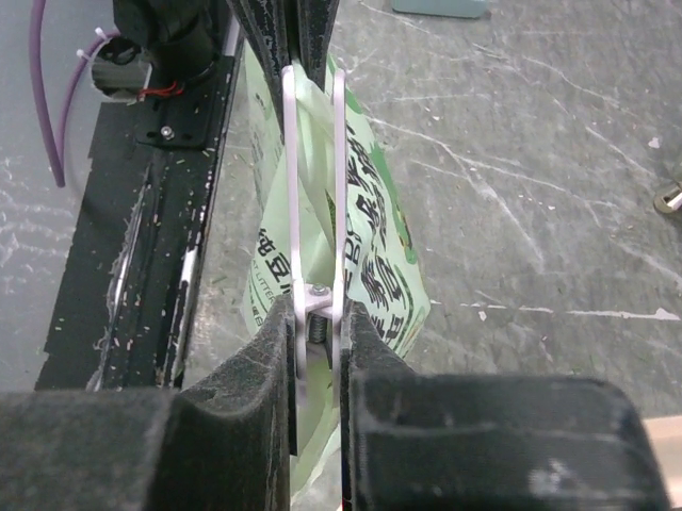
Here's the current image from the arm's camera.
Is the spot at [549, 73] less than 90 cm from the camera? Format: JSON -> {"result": true}
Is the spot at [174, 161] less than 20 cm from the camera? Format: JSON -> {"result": false}
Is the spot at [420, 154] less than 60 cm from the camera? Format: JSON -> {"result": true}
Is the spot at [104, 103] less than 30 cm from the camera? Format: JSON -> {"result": false}
